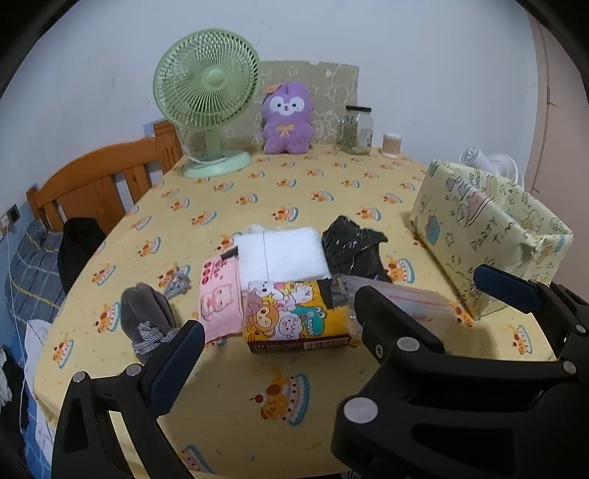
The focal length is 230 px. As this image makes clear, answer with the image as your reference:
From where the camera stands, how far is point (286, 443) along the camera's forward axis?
104mm

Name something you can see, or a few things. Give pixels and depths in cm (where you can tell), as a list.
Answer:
- glass jar [355, 129]
- pink cartoon pouch [219, 299]: 17.4 cm
- folded white cloth [282, 254]: 20.7 cm
- yellow cartoon tissue pack [291, 313]: 15.2 cm
- green desk fan [208, 100]: 31.5 cm
- purple plush toy [287, 118]: 50.7 cm

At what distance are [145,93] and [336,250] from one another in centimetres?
75.8

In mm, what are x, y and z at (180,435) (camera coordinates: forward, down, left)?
(99, 116, 76)

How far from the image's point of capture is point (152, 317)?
0.126 metres

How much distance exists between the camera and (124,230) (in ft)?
0.953

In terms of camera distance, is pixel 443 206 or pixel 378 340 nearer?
pixel 378 340

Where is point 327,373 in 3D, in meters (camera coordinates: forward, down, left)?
(0.141, 0.080, -0.021)

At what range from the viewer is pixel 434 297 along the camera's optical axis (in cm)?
15.4

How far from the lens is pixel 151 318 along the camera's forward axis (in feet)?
0.408

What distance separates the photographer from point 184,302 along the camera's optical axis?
0.190 meters

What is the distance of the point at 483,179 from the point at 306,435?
35.4 centimetres

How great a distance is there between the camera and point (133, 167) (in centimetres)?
57.4

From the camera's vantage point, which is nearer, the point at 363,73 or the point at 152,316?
the point at 152,316

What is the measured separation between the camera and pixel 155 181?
0.643 meters

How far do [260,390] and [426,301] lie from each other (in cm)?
13.3

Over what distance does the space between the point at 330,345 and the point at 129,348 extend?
170mm

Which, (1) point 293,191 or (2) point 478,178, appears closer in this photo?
(2) point 478,178
